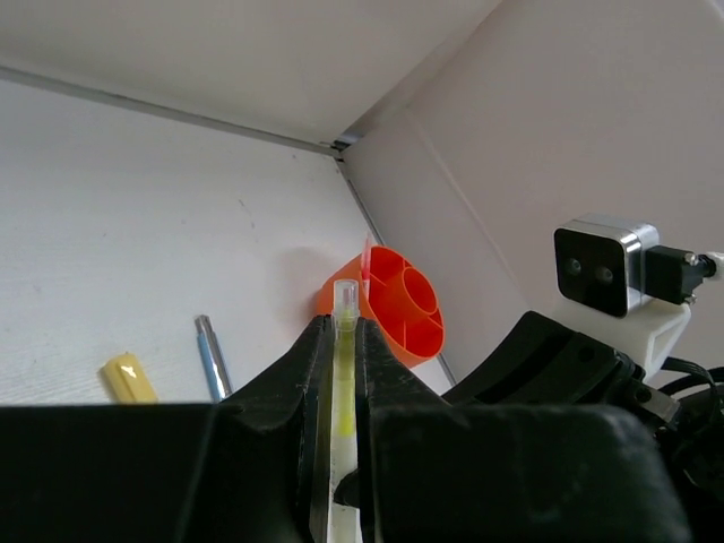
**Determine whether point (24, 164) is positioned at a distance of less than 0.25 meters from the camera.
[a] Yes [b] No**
[b]

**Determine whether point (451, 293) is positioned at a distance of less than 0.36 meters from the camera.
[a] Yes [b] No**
[b]

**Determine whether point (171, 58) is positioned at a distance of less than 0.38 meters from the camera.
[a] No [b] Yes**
[a]

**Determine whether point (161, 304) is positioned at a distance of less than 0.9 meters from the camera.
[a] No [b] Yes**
[b]

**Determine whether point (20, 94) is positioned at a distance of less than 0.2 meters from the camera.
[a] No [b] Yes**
[a]

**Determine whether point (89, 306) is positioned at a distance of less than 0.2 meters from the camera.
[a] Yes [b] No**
[b]

